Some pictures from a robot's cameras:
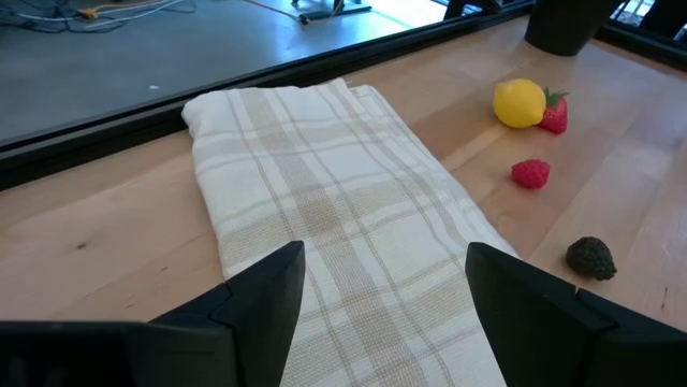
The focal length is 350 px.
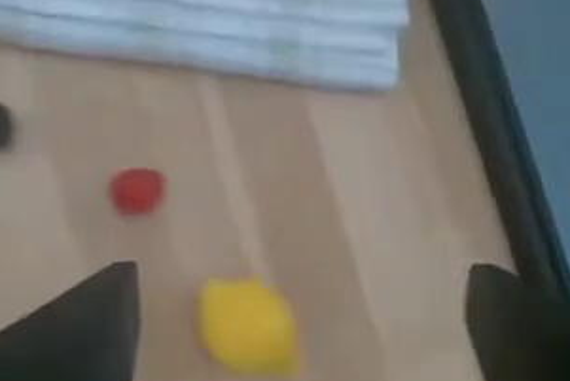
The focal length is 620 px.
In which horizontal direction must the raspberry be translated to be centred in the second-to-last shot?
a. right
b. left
b. left
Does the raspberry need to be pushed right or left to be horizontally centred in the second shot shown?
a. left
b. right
b. right
